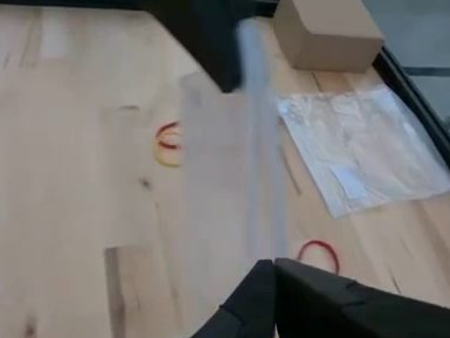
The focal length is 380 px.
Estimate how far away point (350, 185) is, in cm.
37.7
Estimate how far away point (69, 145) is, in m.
0.336
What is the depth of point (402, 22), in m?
2.269
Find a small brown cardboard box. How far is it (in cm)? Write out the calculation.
Position in the image: (330, 36)
Edges: (275, 33), (380, 33)
Apparent span = 380 - 275 = 105 px
Physical span ≈ 13.0 cm
Distance = focal length · physical span / apparent span = 380 · 13.0 / 105 = 47.0 cm
